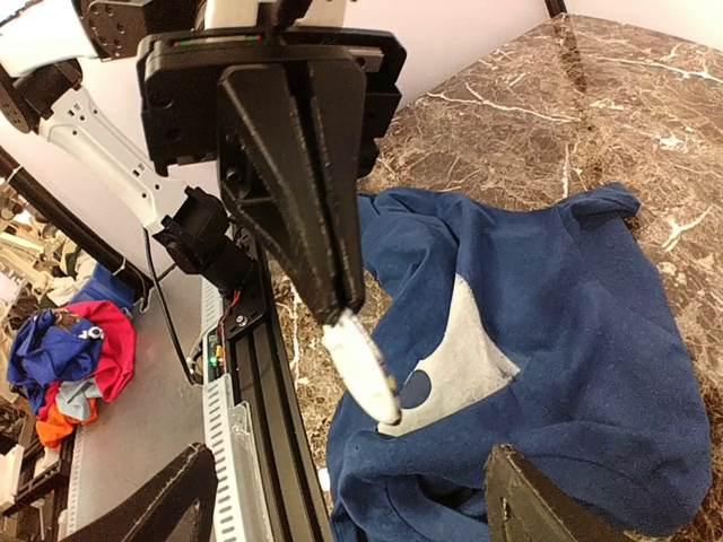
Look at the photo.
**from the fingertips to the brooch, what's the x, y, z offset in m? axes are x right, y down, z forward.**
[0.003, -0.024, 0.012]

